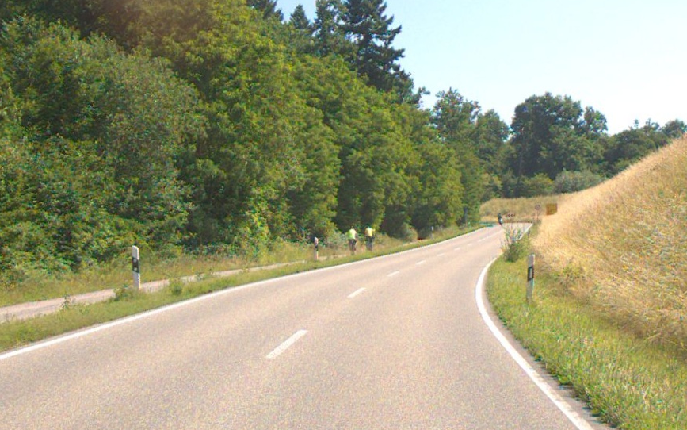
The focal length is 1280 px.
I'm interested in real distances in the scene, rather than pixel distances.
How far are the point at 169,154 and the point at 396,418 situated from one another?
137 ft

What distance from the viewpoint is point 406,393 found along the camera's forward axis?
38.8 feet

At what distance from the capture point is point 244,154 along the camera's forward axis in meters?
56.2

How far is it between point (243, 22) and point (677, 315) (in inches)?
1824

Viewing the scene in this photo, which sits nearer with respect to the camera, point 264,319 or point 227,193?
point 264,319

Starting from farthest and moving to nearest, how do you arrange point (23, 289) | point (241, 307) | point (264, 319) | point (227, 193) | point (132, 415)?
point (227, 193) → point (23, 289) → point (241, 307) → point (264, 319) → point (132, 415)

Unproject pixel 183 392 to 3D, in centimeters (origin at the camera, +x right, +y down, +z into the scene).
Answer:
(-145, 153, 1164)

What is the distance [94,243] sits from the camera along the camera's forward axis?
4440cm

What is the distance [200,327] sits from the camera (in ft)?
61.8

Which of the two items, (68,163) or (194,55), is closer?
(68,163)

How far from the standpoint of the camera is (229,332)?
59.6ft

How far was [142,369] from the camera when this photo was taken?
44.2 feet

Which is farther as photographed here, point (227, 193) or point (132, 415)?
point (227, 193)

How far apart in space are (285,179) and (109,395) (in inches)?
2308

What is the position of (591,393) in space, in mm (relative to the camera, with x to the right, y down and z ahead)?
(2282, 1555, 11689)

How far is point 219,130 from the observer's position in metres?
55.2

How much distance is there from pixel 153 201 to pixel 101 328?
33641 mm

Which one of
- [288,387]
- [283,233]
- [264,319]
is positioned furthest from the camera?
[283,233]

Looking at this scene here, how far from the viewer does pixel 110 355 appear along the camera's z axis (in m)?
14.8

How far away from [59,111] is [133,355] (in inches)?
1339

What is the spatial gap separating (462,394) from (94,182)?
1394 inches

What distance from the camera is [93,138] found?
51786mm

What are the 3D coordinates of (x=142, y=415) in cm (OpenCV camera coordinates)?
(-161, 152, 1027)
